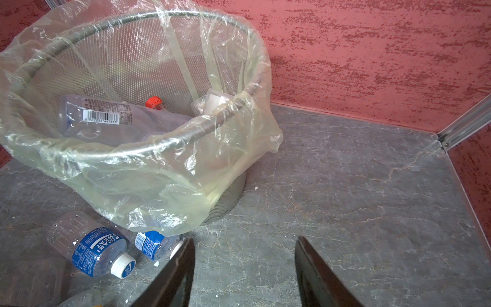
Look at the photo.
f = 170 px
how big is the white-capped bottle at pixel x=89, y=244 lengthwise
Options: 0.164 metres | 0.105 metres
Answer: 0.164 metres
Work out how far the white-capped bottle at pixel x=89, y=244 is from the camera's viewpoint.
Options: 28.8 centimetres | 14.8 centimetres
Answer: 28.8 centimetres
